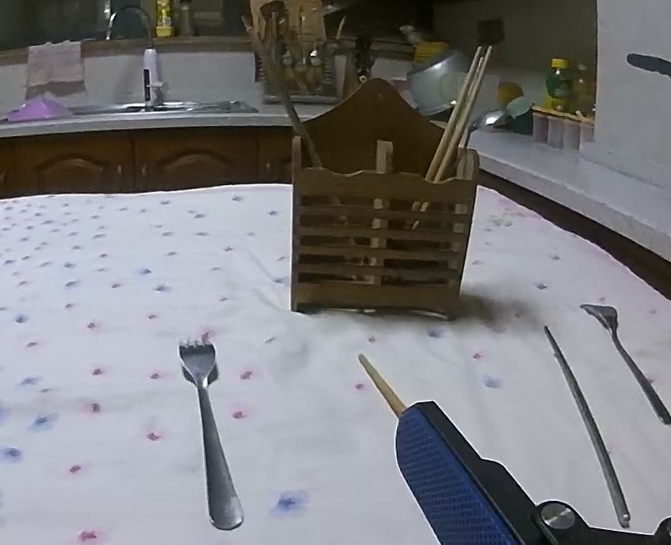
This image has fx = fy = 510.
* **the spot at pixel (582, 315) range from camera (centimetres):** 44.9
* **camera depth of the spot at pixel (532, 219) (centimetres):** 71.0
* **the spot at pixel (305, 337) vs the spot at pixel (98, 101) nearer:** spot at pixel (305, 337)
* **the spot at pixel (493, 310) depth (centimetres):** 45.0
* **depth reading for the spot at pixel (47, 223) (centimetres):** 56.3
